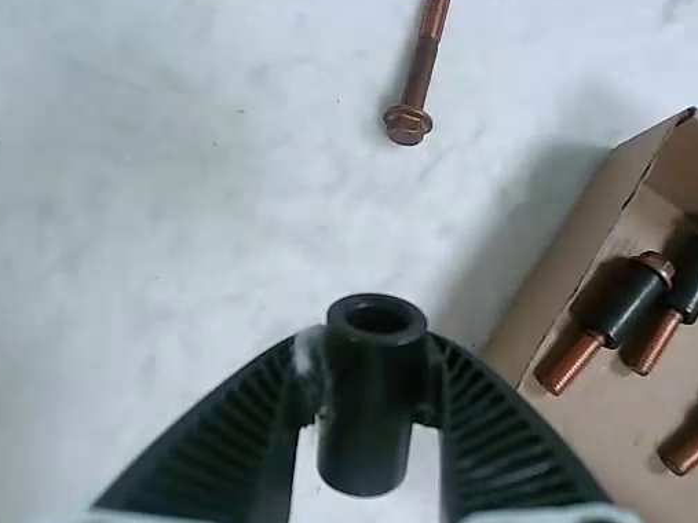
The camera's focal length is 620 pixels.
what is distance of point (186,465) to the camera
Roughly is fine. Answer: Around 4 inches.
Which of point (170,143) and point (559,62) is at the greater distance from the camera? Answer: Point (559,62).
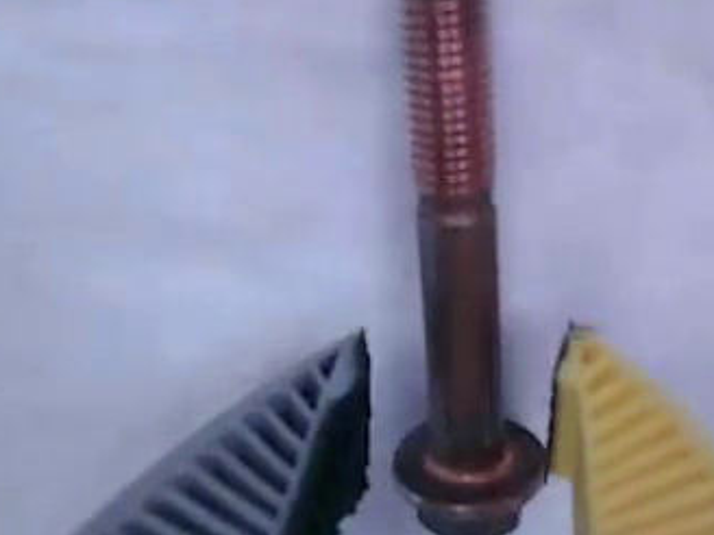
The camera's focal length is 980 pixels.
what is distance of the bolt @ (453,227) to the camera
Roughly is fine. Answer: Around 4 inches.
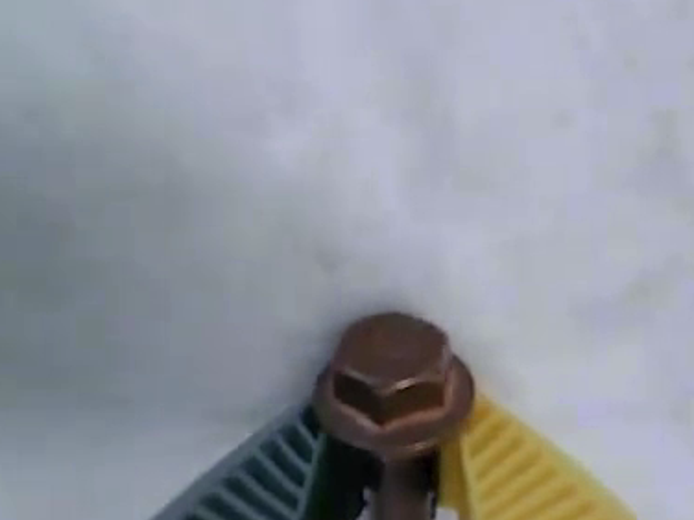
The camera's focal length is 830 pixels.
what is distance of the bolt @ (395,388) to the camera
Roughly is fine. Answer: Around 4 inches.
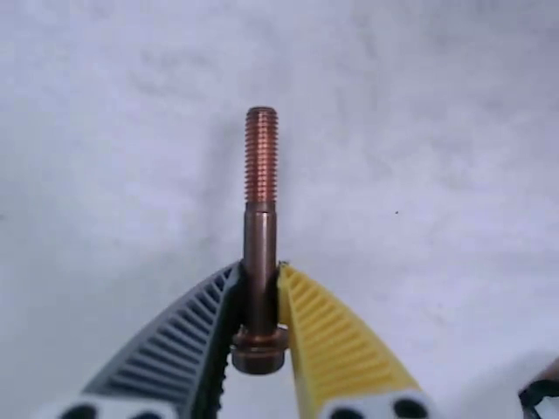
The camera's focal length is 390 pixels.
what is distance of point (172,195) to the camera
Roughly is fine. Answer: Around 6 inches.
